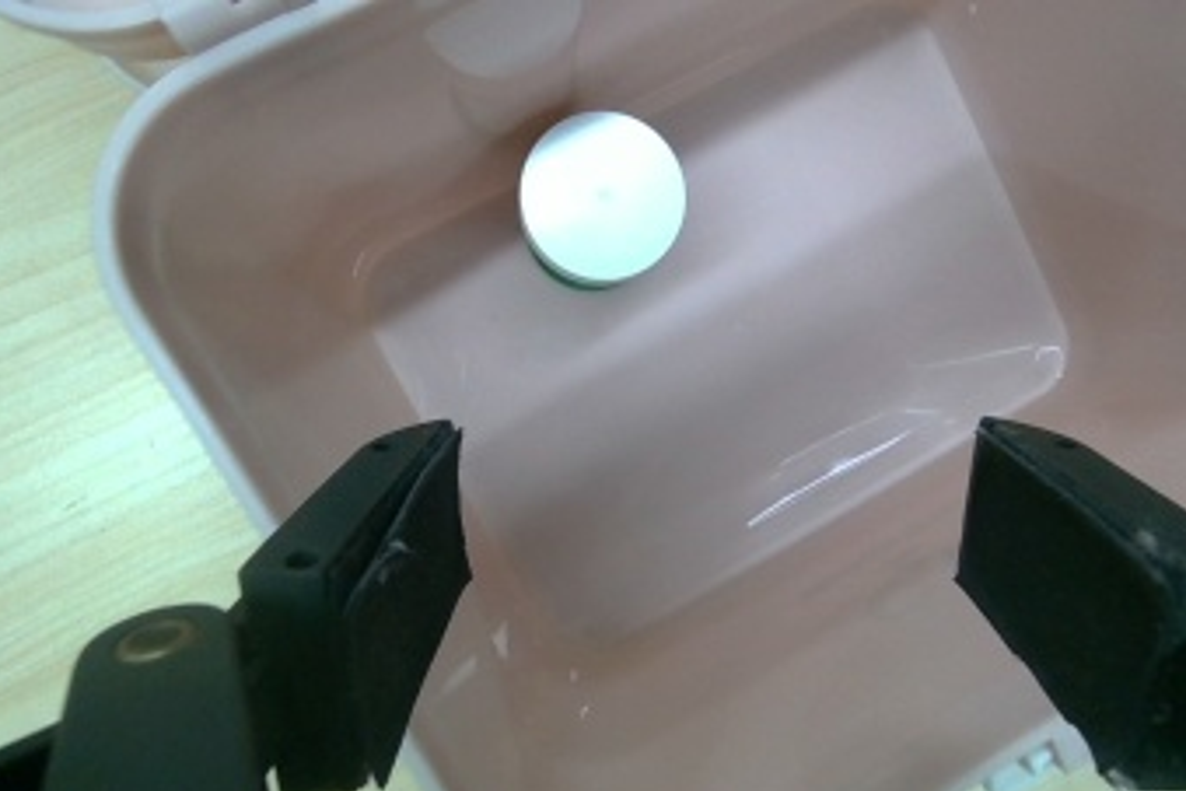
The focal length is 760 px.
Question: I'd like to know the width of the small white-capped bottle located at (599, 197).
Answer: 1.6 in

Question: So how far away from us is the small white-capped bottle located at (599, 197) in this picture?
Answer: 7.1 in

